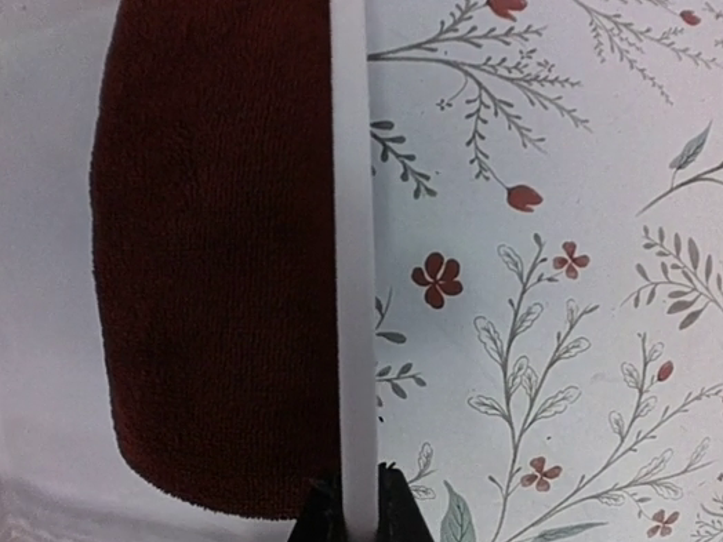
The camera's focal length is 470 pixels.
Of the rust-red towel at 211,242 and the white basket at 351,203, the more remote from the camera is the rust-red towel.
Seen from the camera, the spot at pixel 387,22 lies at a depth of 153 millimetres.
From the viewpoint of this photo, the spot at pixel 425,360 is 153 millimetres away.
